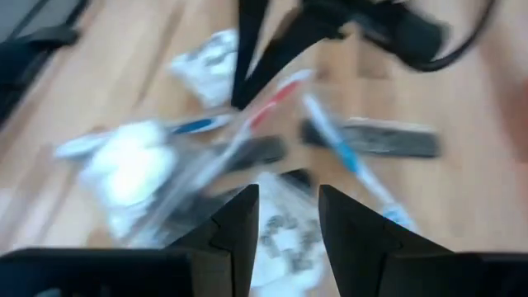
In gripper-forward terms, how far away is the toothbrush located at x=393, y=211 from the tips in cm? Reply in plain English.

The remaining forward travel before the fingers are even with the toothbrush located at x=393, y=211 is 8.8 cm.

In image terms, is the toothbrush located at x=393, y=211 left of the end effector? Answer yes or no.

No

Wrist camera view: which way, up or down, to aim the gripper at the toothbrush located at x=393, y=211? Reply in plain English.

To be aimed dead at the toothbrush located at x=393, y=211, I should move in my camera view down.

